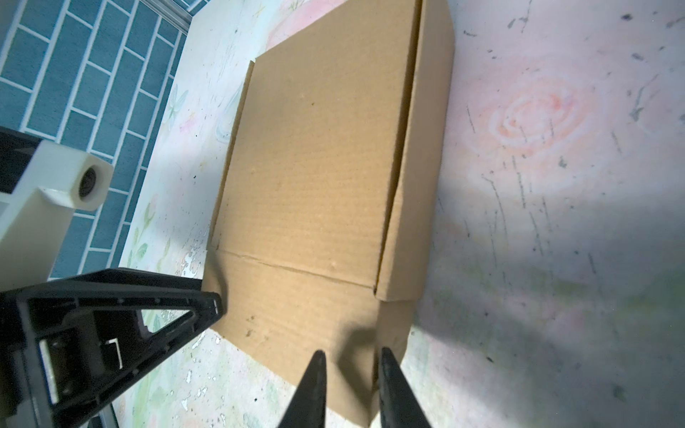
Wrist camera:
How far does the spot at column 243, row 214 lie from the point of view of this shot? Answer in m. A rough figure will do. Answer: 0.16 m or so.
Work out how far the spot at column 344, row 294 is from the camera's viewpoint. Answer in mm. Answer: It's about 105 mm away.
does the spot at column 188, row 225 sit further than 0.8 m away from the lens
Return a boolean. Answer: False
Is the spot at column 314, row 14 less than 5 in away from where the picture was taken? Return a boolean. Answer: False
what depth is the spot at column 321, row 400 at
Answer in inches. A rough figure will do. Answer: I'd say 3 in.
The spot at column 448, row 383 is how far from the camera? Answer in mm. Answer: 121 mm, roughly.
